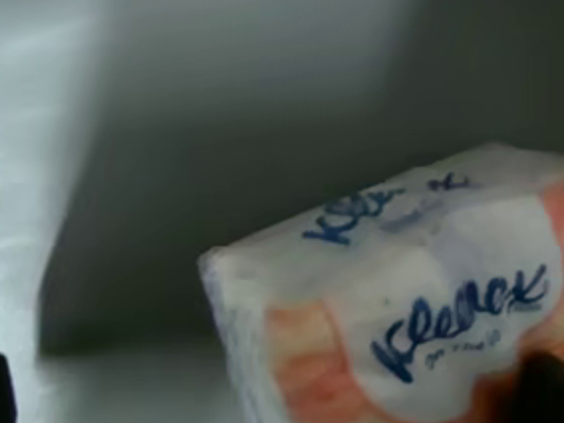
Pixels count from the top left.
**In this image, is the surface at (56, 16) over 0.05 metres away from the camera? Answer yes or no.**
yes

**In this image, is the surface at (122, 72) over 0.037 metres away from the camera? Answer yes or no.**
yes

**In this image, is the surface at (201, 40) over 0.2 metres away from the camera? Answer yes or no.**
no

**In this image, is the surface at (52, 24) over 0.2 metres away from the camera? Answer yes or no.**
no

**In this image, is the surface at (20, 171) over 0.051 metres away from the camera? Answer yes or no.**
yes

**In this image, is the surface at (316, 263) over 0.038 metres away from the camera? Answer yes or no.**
yes

